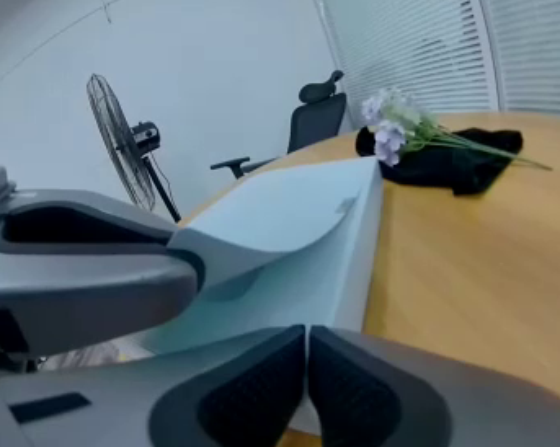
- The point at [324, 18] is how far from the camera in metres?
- approximately 1.30 m
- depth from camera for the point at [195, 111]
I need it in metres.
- approximately 1.65 m
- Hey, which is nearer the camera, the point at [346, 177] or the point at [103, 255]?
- the point at [103, 255]
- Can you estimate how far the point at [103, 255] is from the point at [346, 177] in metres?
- approximately 0.26 m
